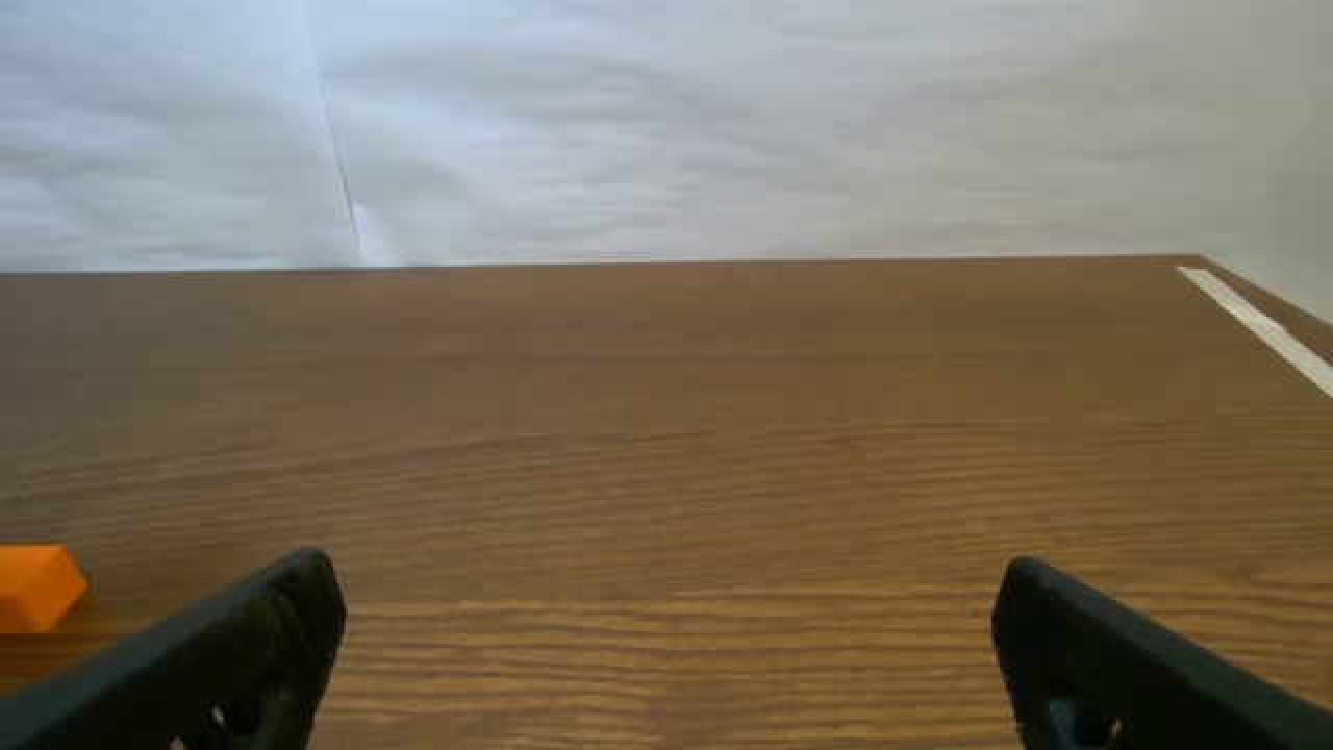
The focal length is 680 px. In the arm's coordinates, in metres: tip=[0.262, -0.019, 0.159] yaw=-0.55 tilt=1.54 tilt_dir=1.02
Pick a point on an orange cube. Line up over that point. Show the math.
Orange cube: at (38, 588)
Going straight down, the gripper lands: below the picture
Error right in the picture ≈ -0.273 m
Error up in the picture ≈ 0.131 m
Picture right, in the arm's axes = (cos(yaw), sin(yaw)) = (cos(-0.55), sin(-0.55)) = (0.853, -0.523)
Picture up, in the arm's axes = (-sin(yaw), cos(yaw)) = (0.523, 0.853)
Move = error right × picture right + error up × picture up = -0.273 × (0.853, -0.523) + 0.131 × (0.523, 0.853) = (-0.164, 0.255) m
Target = tip + move = (0.262, -0.019) + (-0.164, 0.255) = (0.098, 0.236) m
Distance to move = √((-0.164)² + 0.255²) = 0.303 m
Lined up to begin with (within 0.02 m)? 0.303 ≥ 0.02, so no
